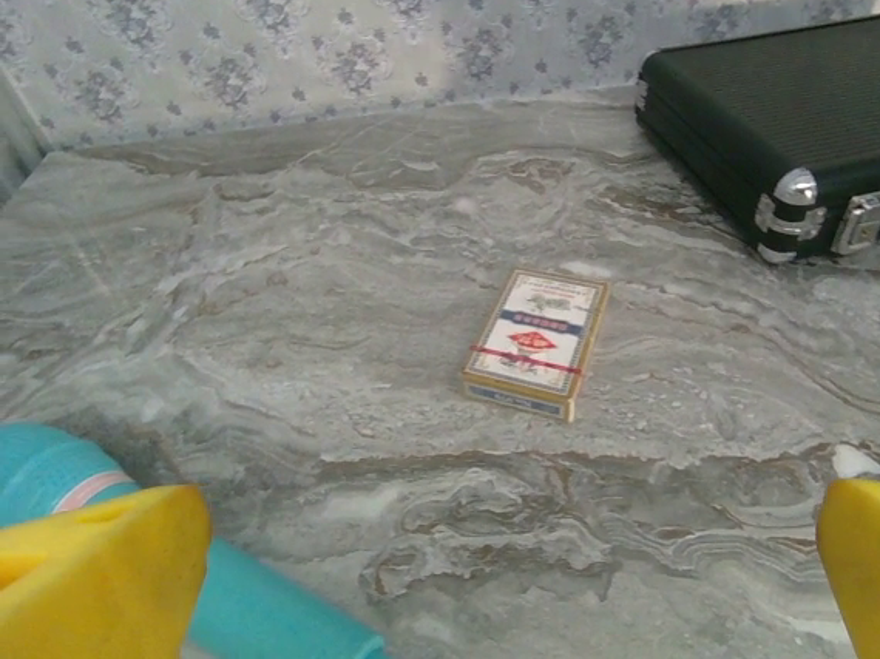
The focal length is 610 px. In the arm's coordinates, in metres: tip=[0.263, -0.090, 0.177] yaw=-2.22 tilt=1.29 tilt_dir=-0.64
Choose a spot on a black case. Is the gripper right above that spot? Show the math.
Black case: pixel (836, 135)
Going straight down, the gripper lands: below the picture
Offset right in the picture ≈ 0.195 m
Offset up in the picture ≈ 0.291 m
Picture right, in the arm's axes = (cos(yaw), sin(yaw)) = (cos(-2.22), sin(-2.22)) = (-0.605, -0.797)
Picture up, in the arm's axes = (-sin(yaw), cos(yaw)) = (0.797, -0.605)
Move = offset right × picture right + offset up × picture up = 0.195 × (-0.605, -0.797) + 0.291 × (0.797, -0.605) = (0.114, -0.331) m
Target = tip + move = (0.263, -0.090) + (0.114, -0.331) = (0.377, -0.421) m
Distance to move = √(0.114² + (-0.331)²) = 0.350 m
Lined up (within 0.02 m)? 0.350 ≥ 0.02, so no
